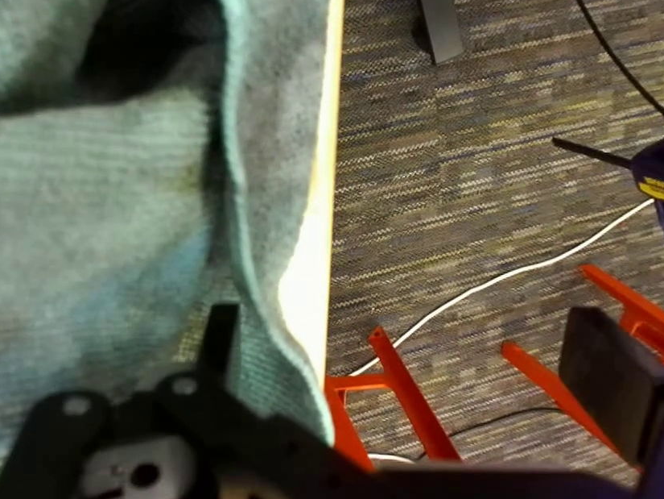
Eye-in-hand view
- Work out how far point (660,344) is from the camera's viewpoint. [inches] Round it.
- 57 inches.
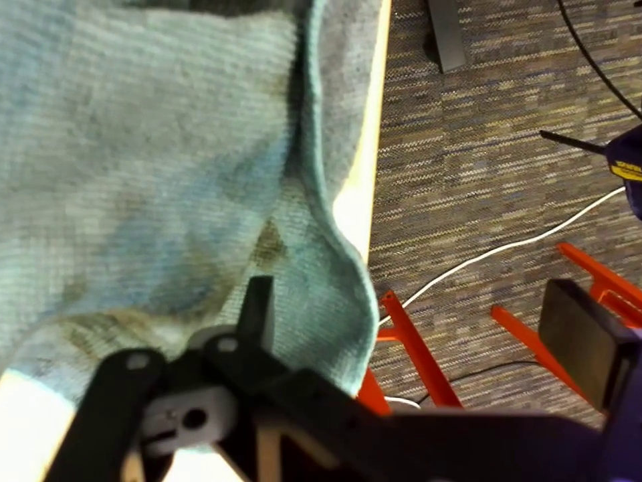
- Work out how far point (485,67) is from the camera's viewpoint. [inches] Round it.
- 50 inches.
